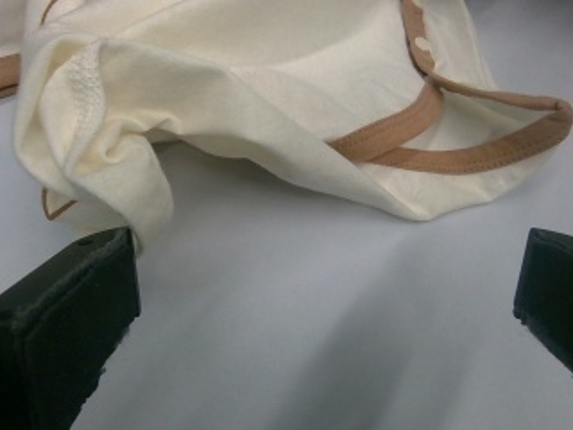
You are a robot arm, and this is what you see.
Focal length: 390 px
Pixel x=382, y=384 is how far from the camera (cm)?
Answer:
Pixel x=382, y=384 sits about 12.0 cm away.
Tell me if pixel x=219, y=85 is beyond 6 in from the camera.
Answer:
nope
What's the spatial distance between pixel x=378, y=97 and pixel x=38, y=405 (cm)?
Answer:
Roughly 16.2 cm.
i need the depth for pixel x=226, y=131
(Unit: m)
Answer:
The depth is 0.098 m.
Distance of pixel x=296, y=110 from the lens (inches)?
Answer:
Roughly 6.0 in.
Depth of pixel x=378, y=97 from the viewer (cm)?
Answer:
About 17.3 cm from the camera.
